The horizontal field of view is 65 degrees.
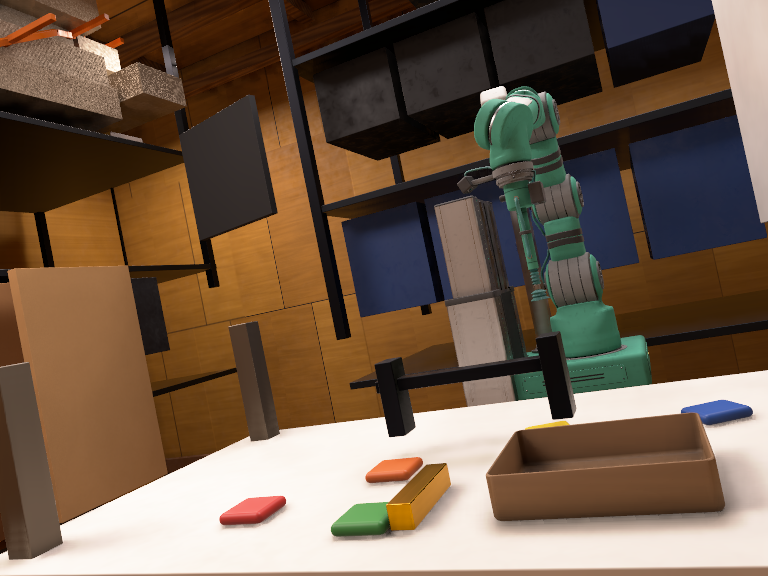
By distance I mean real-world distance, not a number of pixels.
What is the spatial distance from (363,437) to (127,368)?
4.881 feet

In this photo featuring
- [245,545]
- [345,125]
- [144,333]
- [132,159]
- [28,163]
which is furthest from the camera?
[132,159]

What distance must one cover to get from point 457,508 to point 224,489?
18.51 inches

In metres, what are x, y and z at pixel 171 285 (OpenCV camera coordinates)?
(-1.629, -0.019, 4.624)

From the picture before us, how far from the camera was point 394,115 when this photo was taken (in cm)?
212.7

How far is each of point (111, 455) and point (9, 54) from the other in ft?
5.745

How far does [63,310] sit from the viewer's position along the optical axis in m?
2.126

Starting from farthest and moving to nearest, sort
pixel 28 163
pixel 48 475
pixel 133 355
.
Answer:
pixel 28 163 → pixel 133 355 → pixel 48 475

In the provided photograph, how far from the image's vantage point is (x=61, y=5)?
285.8cm

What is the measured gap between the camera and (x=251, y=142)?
224.3 cm

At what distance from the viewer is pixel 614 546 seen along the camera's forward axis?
1.738ft

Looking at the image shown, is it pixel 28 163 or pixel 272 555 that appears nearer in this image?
pixel 272 555

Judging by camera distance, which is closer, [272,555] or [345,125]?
[272,555]

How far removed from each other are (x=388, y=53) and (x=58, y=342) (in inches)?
60.36

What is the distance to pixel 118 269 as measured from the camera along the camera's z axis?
2.386m

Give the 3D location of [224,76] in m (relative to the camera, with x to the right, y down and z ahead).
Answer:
(-1.085, -1.439, 4.105)

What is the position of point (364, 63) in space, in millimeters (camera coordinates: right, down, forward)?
(-70, -804, 2161)

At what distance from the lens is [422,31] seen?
2.066 m

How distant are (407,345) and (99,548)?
10.243 ft

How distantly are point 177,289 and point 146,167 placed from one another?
4.556 feet

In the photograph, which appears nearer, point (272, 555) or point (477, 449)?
point (272, 555)

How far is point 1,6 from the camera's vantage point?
2.701 metres

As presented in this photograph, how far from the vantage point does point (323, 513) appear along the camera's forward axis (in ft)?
2.551
